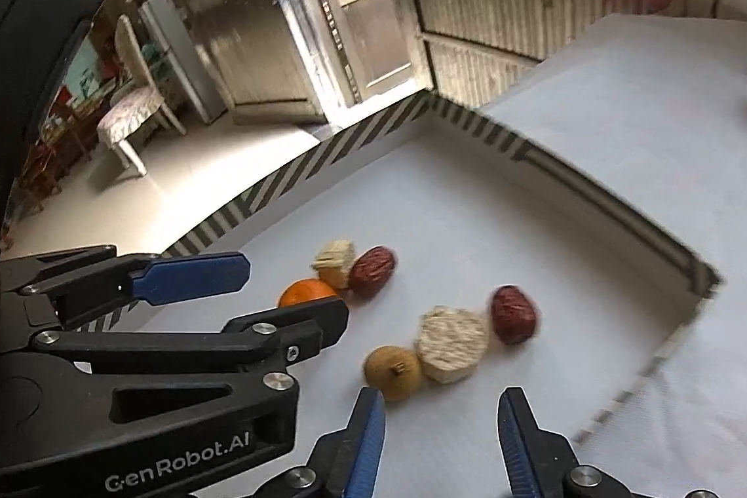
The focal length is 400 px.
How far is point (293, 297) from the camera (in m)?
0.183
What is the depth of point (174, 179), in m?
1.885
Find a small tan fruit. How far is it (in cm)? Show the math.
Pixel: (394, 372)
Endpoints: (380, 346), (406, 399)
Span in the image = sqrt((406 - 380)^2 + (399 - 346)^2) = 59 px
Actual span ≈ 2.5 cm
Depth = focal length * actual span / span in the image = 400 * 2.5 / 59 = 16.9 cm
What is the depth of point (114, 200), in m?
2.026
